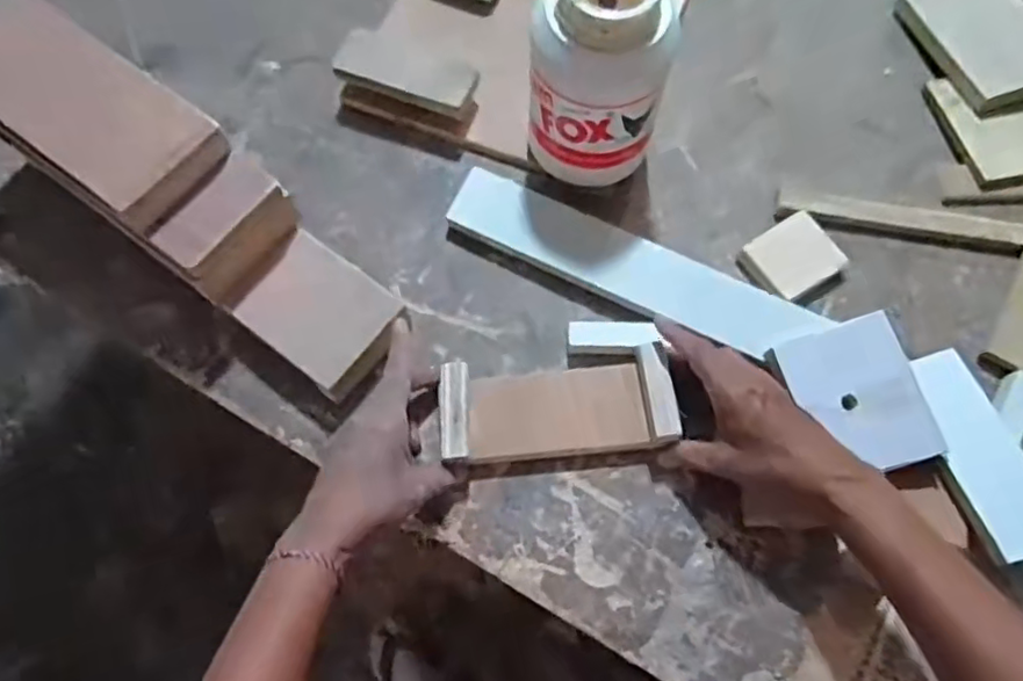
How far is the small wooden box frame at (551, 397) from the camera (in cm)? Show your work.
Edge pixels: (420, 426), (676, 402)
True size ≈ 18.1 cm
Size in the image = √((676 - 420)² + (426 - 402)²) = 257 px
Focal length ≈ 700 px
Depth = focal length × true size / size in the image = 700 × 18.1 / 257 = 49.3 cm
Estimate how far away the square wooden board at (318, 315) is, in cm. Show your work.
Edge pixels: (269, 267), (379, 358)
True size ≈ 10.1 cm
Size in the image = √((379 - 269)² + (358 - 267)²) = 143 px
Depth = focal length × true size / size in the image = 700 × 10.1 / 143 = 49.4 cm
